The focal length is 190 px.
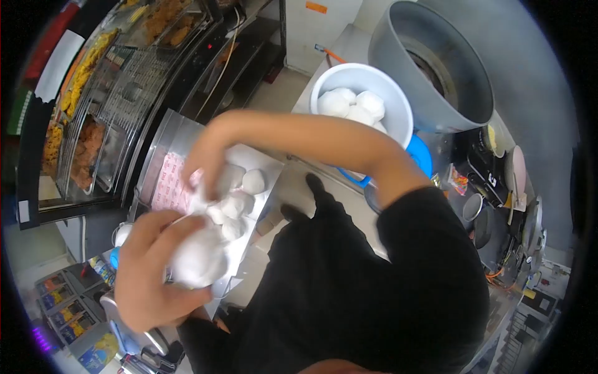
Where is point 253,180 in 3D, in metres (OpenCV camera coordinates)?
(-0.133, -0.034, 0.648)

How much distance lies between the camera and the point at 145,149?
1.877 feet

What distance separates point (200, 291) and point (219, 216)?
49.6 centimetres

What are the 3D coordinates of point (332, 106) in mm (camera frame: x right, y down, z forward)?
(90, -191, 401)

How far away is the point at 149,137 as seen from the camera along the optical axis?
1.873 feet

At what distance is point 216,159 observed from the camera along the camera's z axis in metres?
0.245

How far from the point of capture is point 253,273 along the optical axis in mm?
1095

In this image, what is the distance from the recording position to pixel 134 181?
57.3 cm

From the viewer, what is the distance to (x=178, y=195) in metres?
0.674

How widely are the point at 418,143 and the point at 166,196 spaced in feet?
3.423

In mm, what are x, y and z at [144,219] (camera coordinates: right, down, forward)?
(-154, 31, 153)

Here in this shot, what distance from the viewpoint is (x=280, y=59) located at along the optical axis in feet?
4.549

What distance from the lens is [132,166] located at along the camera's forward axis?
1.779 feet

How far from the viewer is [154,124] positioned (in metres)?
0.568
